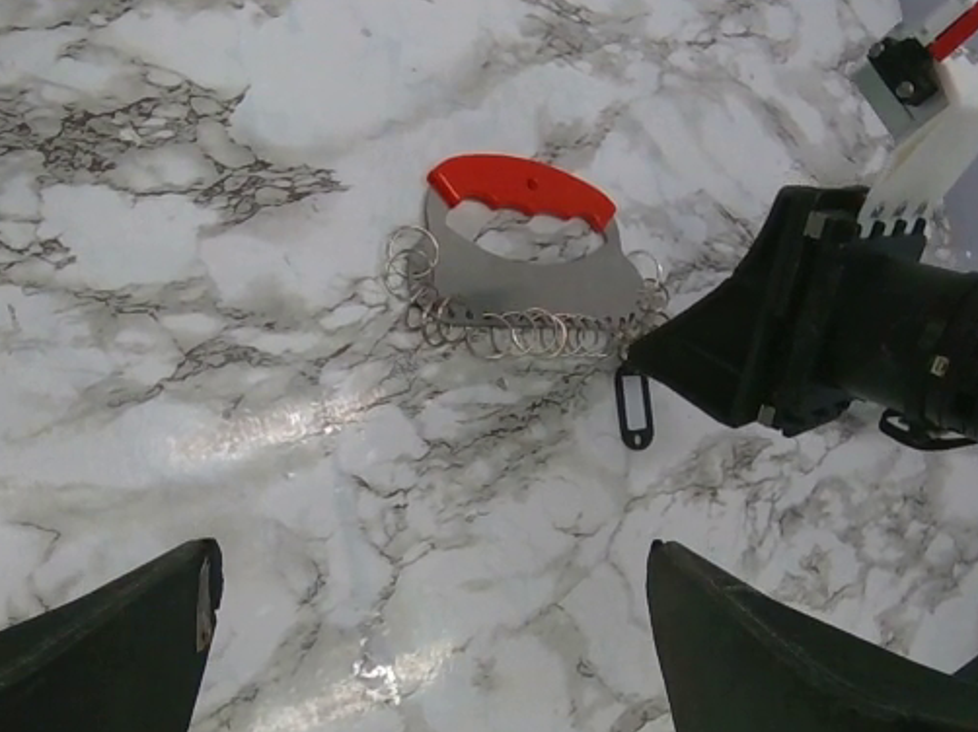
Which direction, as seen by the camera, would carry the red curved handle away from the red clip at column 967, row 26 rather than toward it: right or left?

Left.

Does `assert z(the red curved handle) >= z(the red clip)` pass, with z the distance along the camera's optical axis?

Yes.

Going sideways from the right border of the picture to the red clip, would the path cross the red curved handle's horizontal position?

No.

